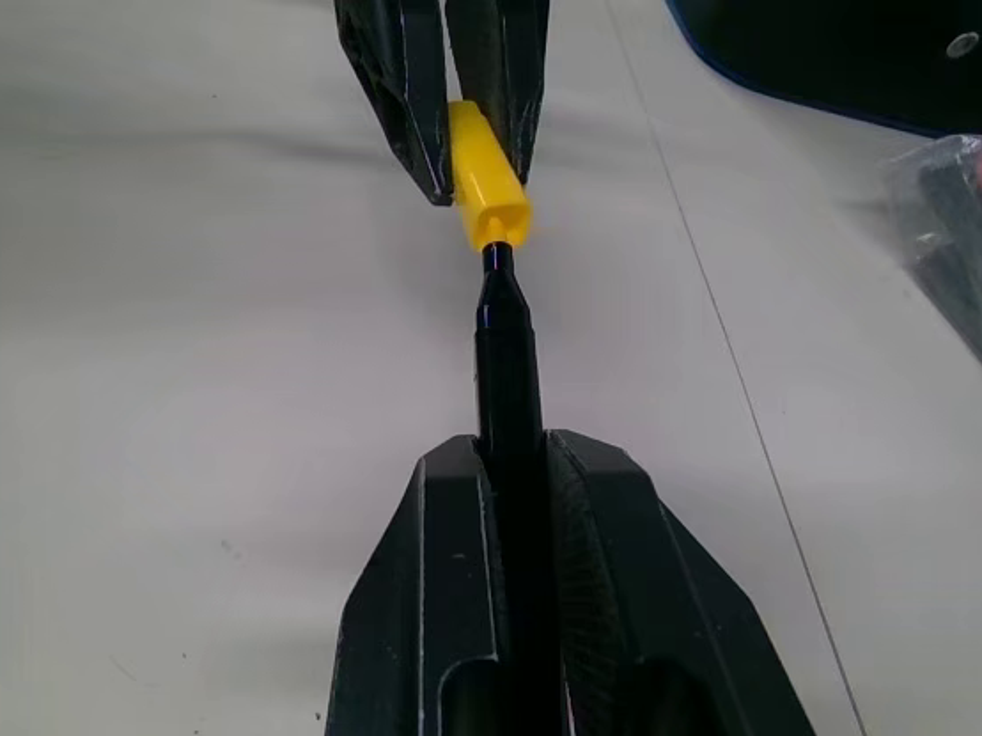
How wide is the cap at (x=488, y=178) where the fingers would close on it? 0.4in
Any idea how far the cap at (x=488, y=178) is from the thin black marker at (x=506, y=362)? 1.7in
Between the cap at (x=488, y=178) and the thin black marker at (x=506, y=362), which is further from where the shot was taken? the cap
